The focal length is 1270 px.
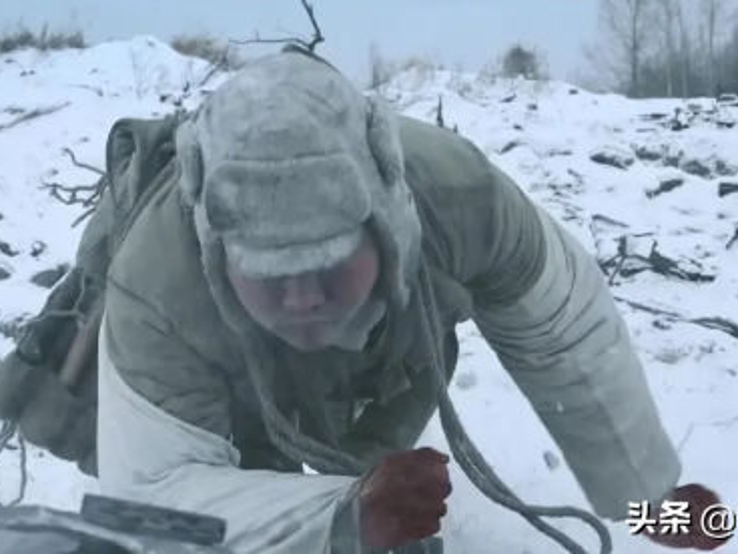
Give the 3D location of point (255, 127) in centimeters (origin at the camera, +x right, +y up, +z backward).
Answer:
(-13, 17, -144)

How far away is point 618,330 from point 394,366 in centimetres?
47

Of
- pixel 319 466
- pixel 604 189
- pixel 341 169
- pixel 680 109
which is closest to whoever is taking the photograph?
pixel 341 169

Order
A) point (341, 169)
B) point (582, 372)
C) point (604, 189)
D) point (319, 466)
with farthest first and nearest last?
point (604, 189), point (582, 372), point (319, 466), point (341, 169)

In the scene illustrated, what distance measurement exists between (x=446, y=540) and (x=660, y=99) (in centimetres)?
646

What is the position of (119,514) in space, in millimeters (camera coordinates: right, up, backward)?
(-201, -192, -1011)

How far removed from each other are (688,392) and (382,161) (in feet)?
9.51

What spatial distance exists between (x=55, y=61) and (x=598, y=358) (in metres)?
7.57

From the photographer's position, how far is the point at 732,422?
154 inches

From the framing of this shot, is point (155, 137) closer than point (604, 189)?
Yes

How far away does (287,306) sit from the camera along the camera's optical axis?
1.52 m

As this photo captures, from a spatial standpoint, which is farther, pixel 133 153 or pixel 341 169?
pixel 133 153

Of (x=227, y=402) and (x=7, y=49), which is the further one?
(x=7, y=49)

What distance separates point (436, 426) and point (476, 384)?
515 mm

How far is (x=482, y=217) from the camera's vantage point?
1847 mm

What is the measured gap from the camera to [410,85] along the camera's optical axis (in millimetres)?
8583

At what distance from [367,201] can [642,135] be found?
6.36 m

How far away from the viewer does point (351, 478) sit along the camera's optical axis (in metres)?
1.59

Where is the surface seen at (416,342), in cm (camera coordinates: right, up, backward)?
(7, -9, -185)

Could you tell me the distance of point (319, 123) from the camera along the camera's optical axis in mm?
1461

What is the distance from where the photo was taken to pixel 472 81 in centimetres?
906

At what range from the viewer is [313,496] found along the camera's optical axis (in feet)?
5.05

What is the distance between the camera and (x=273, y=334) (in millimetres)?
1706
